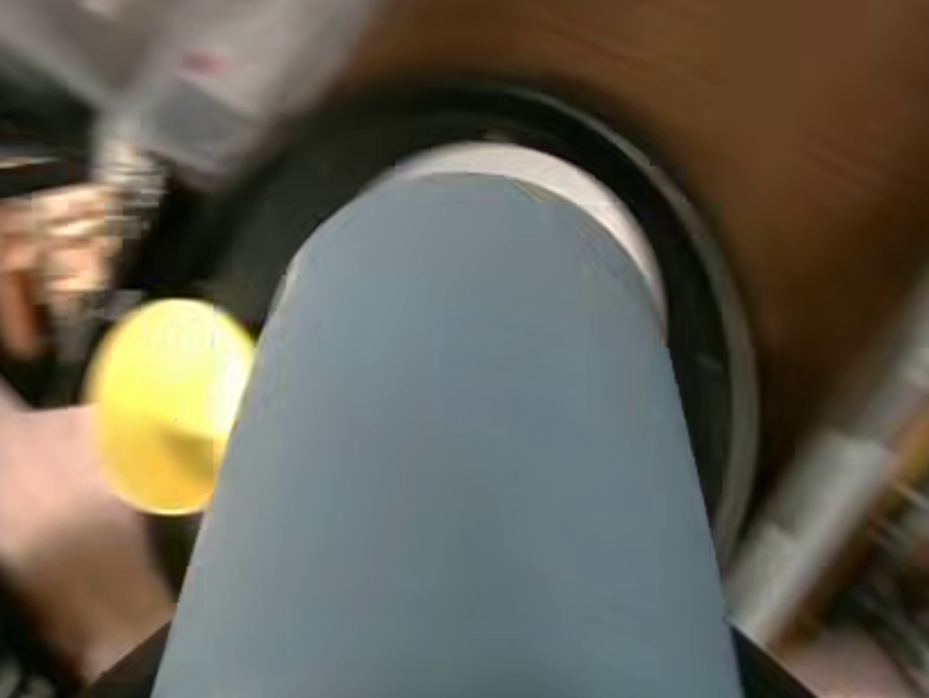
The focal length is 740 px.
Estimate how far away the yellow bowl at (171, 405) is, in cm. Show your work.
Real size ≈ 12.2 cm
Edges: (128, 504), (192, 300)
Size in pixels = √((192 - 128)² + (504 - 300)²) = 214 px
Distance from the camera = focal length · real size / size in pixels = 740 · 12.2 / 214 = 42.2 cm
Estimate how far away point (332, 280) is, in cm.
9.8
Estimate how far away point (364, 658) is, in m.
0.061
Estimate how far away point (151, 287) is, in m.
0.468
